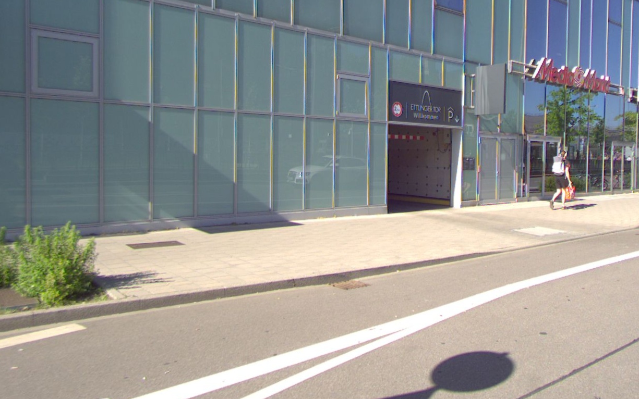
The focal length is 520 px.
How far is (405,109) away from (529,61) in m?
6.47

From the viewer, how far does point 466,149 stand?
1643 centimetres

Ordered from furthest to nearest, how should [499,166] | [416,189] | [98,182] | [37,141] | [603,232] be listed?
[416,189], [499,166], [603,232], [98,182], [37,141]

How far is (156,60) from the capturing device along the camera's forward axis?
1065cm

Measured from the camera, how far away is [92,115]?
1010 cm

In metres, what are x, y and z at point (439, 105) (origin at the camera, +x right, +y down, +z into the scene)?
(3.72, -2.78, 15.54)

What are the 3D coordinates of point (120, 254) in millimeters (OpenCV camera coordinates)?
(-3085, 825, 8485)

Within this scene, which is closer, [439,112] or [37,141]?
[37,141]

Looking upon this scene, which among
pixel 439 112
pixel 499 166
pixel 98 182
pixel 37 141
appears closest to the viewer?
pixel 37 141

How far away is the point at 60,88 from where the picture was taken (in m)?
9.73

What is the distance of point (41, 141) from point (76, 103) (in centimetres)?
88

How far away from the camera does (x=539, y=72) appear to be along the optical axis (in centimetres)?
1810

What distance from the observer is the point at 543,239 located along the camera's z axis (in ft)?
35.9

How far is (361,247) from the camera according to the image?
939 centimetres

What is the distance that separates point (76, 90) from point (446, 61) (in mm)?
10426

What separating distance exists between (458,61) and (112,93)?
10373mm

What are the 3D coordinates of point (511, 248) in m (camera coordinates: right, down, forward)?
(3.81, 0.94, 10.02)

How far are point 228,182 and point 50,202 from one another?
3449 millimetres

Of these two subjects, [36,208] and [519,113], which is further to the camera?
[519,113]

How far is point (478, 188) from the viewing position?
16824mm

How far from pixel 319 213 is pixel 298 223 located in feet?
4.39

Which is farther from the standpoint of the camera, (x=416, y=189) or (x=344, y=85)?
(x=416, y=189)

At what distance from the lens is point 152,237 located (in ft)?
32.7
